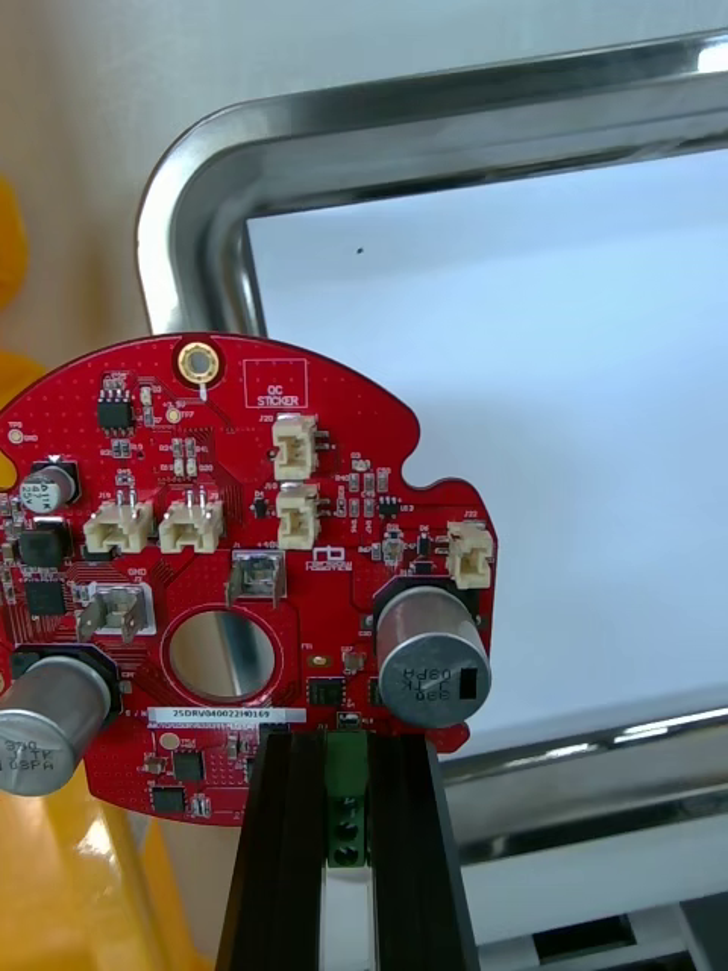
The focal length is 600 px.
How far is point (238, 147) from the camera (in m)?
0.159
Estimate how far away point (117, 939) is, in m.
0.223
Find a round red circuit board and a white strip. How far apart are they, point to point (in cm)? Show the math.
Round red circuit board: at (244, 516), depth: about 10.0 cm
White strip: at (228, 713), depth: about 10.9 cm
Gap in the image plane: about 3.7 cm
Depth gap = 10.9 - 10.0 = 0.9 cm
Distance = sqrt(gap in the image plane^2 + depth gap^2) = sqrt(3.7^2 + 0.9^2) = 3.8 cm
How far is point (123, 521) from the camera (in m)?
0.095
